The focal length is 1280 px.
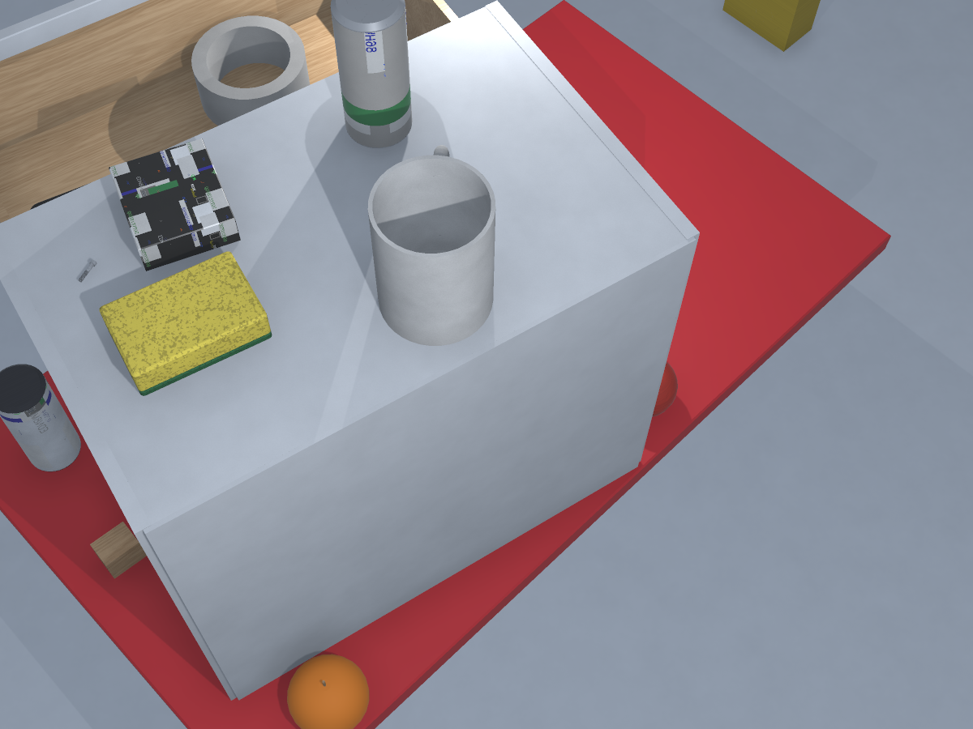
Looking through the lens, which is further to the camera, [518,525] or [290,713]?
[518,525]

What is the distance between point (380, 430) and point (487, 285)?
0.131m

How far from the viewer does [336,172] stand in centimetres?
100.2

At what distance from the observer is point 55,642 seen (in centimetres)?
198.7

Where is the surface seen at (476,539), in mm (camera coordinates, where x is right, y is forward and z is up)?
(-10, 1212, -165)

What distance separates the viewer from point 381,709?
1186 millimetres

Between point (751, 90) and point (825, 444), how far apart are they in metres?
0.794

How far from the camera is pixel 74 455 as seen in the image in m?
1.302

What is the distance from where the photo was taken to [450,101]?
1040mm

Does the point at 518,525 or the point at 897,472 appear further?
the point at 897,472

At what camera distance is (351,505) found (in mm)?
996

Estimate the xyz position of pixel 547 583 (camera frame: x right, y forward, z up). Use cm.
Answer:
(9.7, 204.4, -34.9)

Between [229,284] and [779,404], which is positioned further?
[779,404]

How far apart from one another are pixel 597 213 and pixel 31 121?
0.539m

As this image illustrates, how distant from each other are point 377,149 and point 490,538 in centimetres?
41.2

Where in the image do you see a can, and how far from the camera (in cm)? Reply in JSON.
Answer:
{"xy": [373, 70], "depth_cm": 93.4}

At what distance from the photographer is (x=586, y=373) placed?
3.459ft

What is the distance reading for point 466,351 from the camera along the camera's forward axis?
0.921 m
